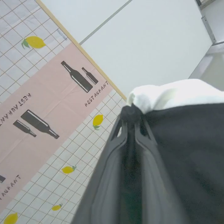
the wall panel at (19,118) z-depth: 0.693 m.
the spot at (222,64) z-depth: 1.405 m.
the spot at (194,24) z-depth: 1.404 m.
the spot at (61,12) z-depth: 0.895 m.
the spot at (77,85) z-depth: 0.781 m.
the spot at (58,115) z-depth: 0.760 m.
